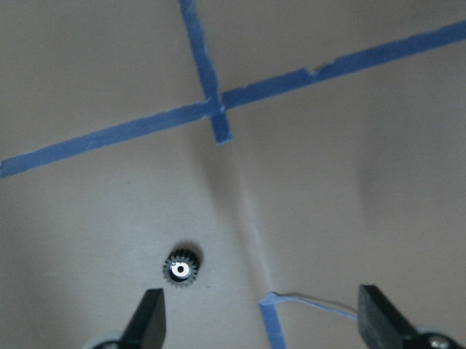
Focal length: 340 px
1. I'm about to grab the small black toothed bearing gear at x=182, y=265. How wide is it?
2.2 centimetres
